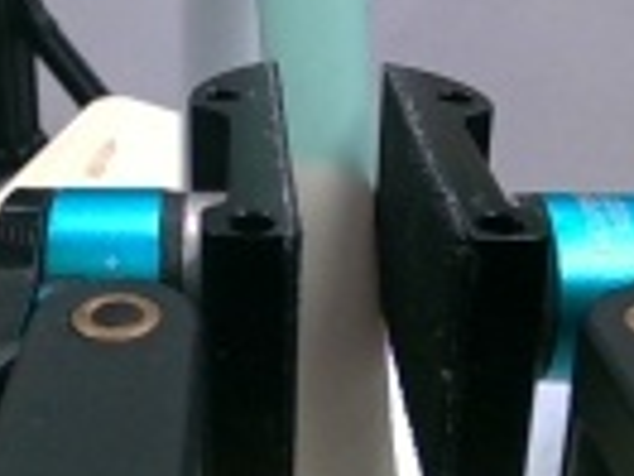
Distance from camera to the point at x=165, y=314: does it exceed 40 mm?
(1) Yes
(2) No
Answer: (1) Yes
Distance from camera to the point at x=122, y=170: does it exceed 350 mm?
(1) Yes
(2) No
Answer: (1) Yes
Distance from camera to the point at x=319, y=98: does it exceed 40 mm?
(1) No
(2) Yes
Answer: (2) Yes
